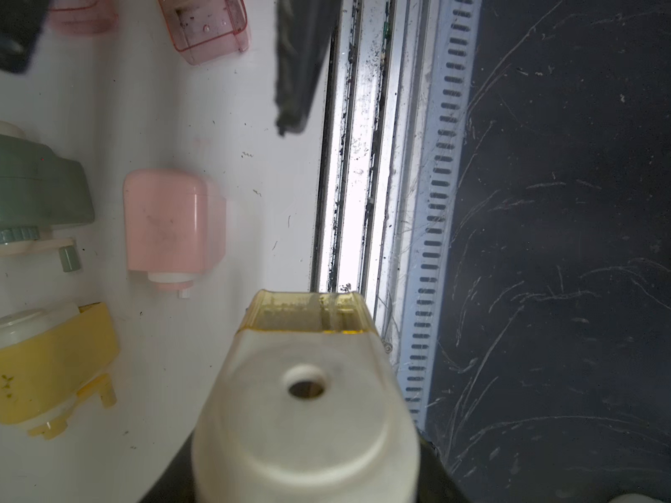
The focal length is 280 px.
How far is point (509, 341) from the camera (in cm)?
29.4
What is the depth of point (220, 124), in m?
0.250
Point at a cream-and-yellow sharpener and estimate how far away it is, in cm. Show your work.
Position in the image: (42, 353)
Opposite edges: (31, 309), (66, 420)
Apparent size = √((66 − 31)² + (420 − 309)²) = 116 px
Actual size ≈ 8.1 cm
Depth = focal length × actual size / apparent size = 280 × 8.1 / 116 = 19.6 cm
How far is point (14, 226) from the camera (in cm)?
18.3
